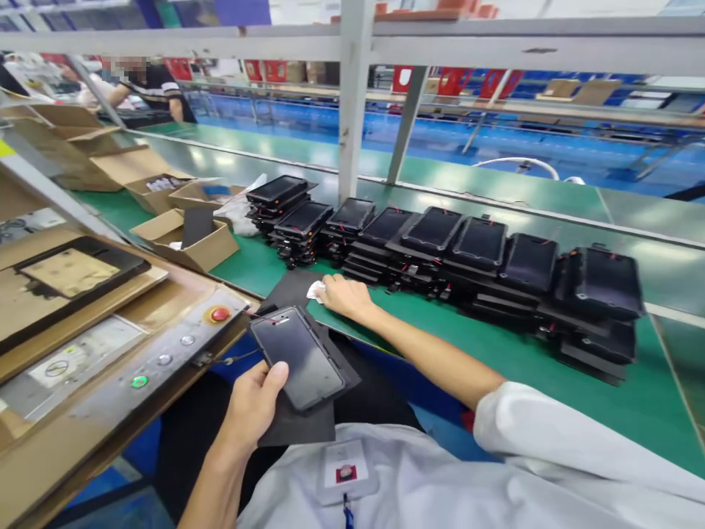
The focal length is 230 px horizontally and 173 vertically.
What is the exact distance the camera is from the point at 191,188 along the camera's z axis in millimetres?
712

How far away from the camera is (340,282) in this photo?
19.98 inches

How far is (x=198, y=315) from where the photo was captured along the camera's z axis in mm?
423

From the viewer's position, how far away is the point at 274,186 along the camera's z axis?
0.560m

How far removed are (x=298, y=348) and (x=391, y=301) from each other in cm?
32.9

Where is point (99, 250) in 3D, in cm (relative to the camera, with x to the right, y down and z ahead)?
(-51.0, -3.7, 41.4)

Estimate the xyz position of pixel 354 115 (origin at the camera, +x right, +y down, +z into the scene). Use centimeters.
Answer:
(0.2, -39.7, 45.1)

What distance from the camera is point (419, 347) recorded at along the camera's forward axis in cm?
38.5

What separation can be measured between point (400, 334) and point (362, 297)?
0.116 meters

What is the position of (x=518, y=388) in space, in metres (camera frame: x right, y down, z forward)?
(0.204, 0.205, 0.315)

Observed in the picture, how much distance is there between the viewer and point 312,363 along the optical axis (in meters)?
0.306

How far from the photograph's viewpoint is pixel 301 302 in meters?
0.540

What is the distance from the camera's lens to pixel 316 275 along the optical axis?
626 mm

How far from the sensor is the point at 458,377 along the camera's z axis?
34.5 cm

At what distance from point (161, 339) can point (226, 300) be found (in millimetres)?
133
